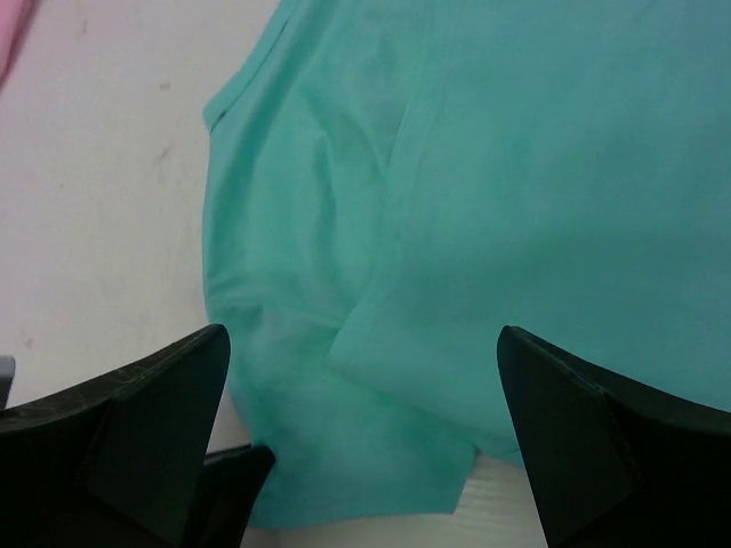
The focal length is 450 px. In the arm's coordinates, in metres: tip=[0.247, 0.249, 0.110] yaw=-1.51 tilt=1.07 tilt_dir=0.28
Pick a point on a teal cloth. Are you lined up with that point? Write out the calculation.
Teal cloth: at (440, 171)
Spot straight below the gripper: (422, 334)
Gap right in the picture ≈ 0.011 m
Gap up in the picture ≈ 0.087 m
Picture right, in the arm's axes = (cos(yaw), sin(yaw)) = (cos(-1.51), sin(-1.51)) = (0.061, -0.998)
Picture up, in the arm's axes = (-sin(yaw), cos(yaw)) = (0.998, 0.061)
Move = gap right · picture right + gap up · picture up = 0.011 · (0.061, -0.998) + 0.087 · (0.998, 0.061) = (0.087, -0.006) m
Goal = tip + move = (0.247, 0.249) + (0.087, -0.006) = (0.334, 0.243) m
Distance to move = √(0.087² + (-0.006)²) = 0.087 m
Lined up (within 0.02 m)? 0.087 ≥ 0.02, so no
